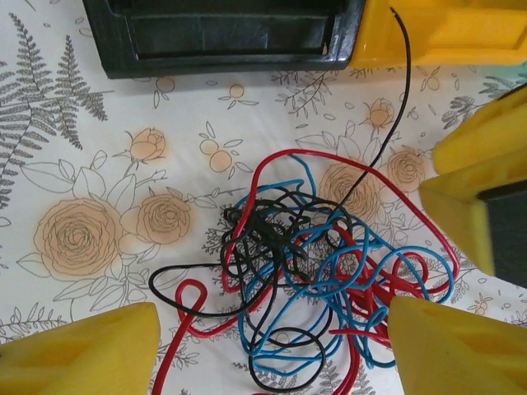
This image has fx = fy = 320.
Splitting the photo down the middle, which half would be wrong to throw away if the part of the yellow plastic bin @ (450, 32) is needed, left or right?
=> Right
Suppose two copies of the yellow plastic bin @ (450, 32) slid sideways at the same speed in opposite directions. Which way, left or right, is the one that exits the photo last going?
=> Left
